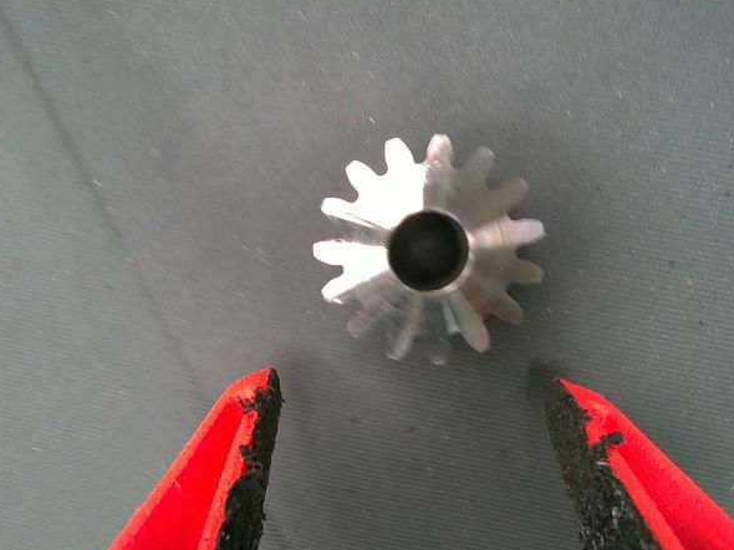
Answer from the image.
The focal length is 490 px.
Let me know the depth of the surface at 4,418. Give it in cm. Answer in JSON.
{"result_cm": 12.5}

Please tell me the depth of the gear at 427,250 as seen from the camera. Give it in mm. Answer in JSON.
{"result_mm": 91}

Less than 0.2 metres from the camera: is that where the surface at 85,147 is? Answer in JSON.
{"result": true}

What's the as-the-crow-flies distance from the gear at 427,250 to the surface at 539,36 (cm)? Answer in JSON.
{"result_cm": 5.8}

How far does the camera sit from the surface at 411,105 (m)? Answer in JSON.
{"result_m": 0.110}

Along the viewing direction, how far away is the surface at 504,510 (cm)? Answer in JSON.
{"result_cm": 11.8}

